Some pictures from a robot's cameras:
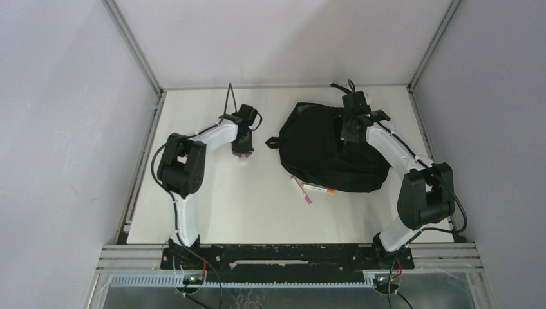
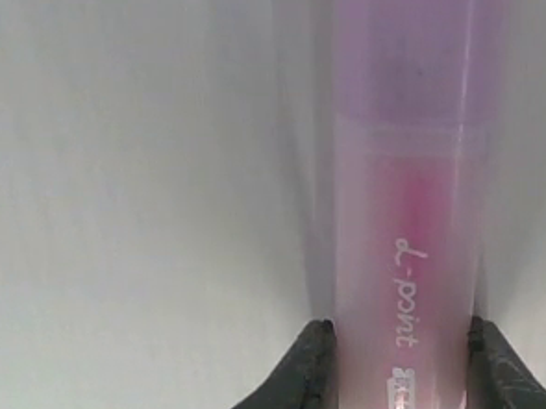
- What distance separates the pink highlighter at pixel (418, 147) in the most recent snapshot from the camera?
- approx. 11.5 cm
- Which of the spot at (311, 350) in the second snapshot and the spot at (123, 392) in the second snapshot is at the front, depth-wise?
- the spot at (311, 350) in the second snapshot
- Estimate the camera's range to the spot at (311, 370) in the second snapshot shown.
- approx. 11.6 cm
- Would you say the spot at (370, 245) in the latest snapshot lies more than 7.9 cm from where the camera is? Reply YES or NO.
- YES
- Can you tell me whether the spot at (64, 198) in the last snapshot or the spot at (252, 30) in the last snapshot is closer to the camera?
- the spot at (252, 30) in the last snapshot
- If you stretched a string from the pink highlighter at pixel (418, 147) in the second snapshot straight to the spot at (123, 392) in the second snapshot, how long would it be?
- approx. 9.0 cm
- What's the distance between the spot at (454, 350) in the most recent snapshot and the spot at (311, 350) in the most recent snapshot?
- approx. 2.5 cm
